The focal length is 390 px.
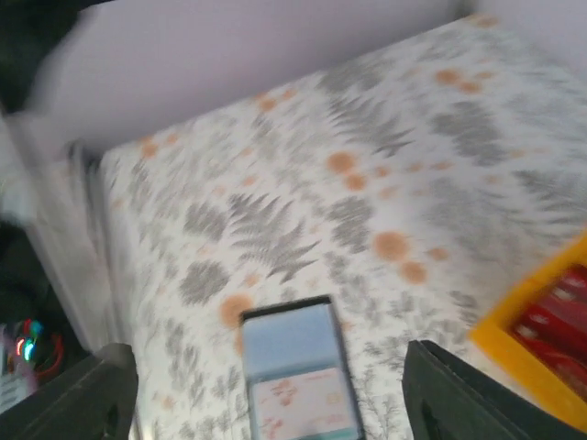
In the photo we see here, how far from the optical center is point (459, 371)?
0.248ft

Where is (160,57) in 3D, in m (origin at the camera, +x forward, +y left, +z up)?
(0.587, 0.203, 0.248)

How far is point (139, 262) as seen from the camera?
0.50 metres

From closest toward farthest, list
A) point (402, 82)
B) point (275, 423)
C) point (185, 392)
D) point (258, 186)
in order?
point (275, 423), point (185, 392), point (258, 186), point (402, 82)

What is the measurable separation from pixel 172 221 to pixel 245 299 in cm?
16.0

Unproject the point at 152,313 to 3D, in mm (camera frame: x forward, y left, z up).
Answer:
(454, 167, -110)

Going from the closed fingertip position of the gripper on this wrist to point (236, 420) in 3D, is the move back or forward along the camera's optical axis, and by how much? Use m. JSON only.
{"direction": "forward", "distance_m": 0.286}

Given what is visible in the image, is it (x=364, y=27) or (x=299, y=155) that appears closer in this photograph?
(x=299, y=155)

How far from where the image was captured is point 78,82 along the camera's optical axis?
0.56 meters

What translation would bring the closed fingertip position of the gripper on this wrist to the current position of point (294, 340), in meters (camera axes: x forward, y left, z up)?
(0.317, -0.006, -0.091)

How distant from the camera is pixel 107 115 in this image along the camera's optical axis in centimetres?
62.1

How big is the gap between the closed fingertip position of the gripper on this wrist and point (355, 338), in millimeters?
340

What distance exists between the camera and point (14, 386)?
1.357 feet

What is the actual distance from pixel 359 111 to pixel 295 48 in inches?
6.69

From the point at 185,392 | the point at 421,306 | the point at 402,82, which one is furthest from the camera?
the point at 402,82

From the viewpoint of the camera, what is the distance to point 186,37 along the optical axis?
22.81 inches

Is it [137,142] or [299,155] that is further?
[137,142]

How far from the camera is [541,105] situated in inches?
22.72

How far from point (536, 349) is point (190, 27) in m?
0.59

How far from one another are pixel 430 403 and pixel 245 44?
641mm

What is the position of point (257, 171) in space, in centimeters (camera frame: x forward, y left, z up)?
(56.3, 5.3, 6.9)

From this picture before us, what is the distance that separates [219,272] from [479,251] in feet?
0.99

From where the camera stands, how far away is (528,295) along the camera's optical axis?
0.37 m

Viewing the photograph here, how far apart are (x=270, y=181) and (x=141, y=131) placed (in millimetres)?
278

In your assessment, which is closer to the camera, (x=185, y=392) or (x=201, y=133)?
(x=185, y=392)

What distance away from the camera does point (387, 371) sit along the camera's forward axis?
0.40m

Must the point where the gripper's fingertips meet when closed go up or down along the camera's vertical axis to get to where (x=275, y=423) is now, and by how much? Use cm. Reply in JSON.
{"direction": "down", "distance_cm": 15.6}
